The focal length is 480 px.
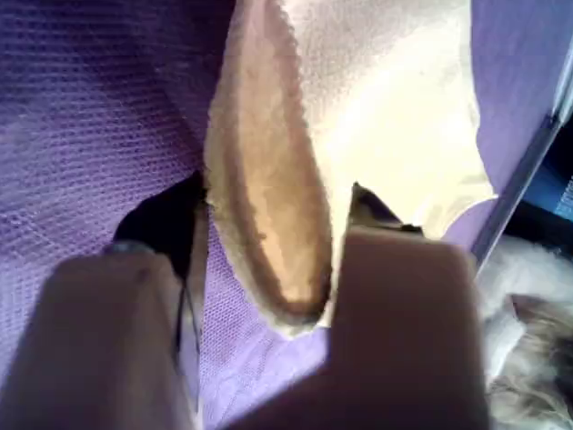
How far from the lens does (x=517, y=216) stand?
3.323ft

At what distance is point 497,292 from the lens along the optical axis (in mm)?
847

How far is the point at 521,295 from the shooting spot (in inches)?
34.44

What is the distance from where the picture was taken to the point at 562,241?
1022mm

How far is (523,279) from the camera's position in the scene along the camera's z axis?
873mm

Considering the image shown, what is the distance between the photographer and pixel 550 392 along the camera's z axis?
0.870m

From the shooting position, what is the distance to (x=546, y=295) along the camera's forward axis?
890 millimetres

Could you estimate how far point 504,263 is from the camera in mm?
859
